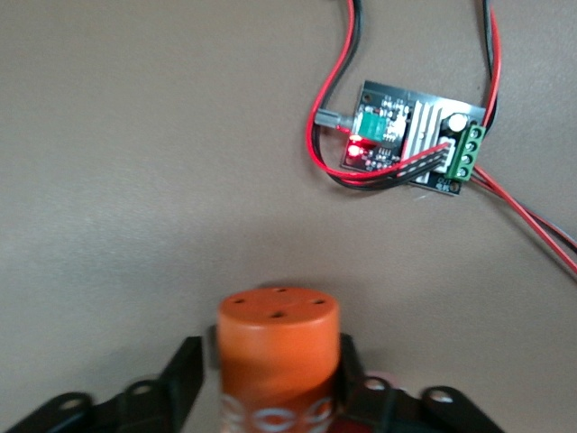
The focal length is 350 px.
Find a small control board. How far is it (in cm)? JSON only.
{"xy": [399, 122], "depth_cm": 13.7}
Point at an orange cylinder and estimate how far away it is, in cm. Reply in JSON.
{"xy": [279, 351], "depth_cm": 11.5}
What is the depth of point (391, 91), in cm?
13.9
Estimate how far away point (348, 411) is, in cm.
9.4
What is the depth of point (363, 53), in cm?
14.3
